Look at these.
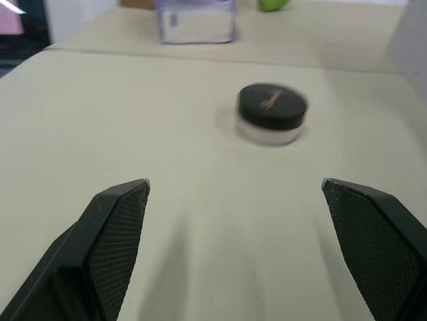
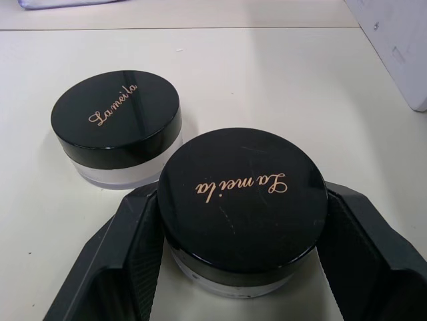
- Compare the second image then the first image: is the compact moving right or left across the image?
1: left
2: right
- 2: right
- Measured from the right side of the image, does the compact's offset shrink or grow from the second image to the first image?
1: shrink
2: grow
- 1: shrink
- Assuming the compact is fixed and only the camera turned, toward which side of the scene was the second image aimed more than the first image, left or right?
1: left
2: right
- 2: right
